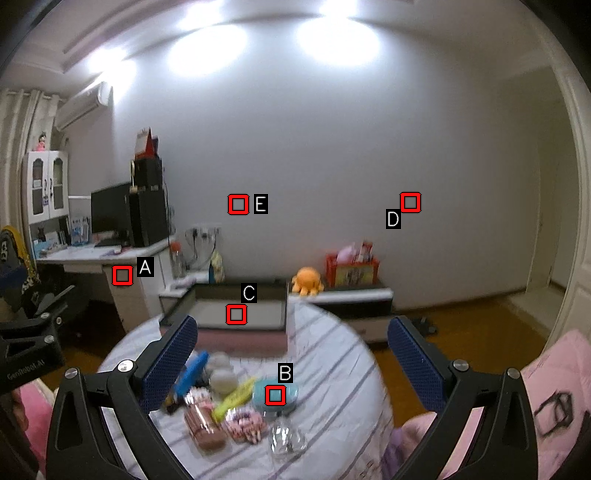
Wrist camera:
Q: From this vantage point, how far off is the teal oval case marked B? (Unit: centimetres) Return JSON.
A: {"value_cm": 27.3}
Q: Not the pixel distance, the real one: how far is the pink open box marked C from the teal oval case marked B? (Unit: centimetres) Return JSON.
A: {"value_cm": 29.5}
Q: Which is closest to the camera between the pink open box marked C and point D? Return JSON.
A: {"value": "pink open box marked C"}
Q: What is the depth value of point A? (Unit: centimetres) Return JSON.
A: {"value_cm": 104.1}
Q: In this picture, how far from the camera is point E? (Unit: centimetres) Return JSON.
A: {"value_cm": 146.7}
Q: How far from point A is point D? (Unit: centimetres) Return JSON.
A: {"value_cm": 193.2}
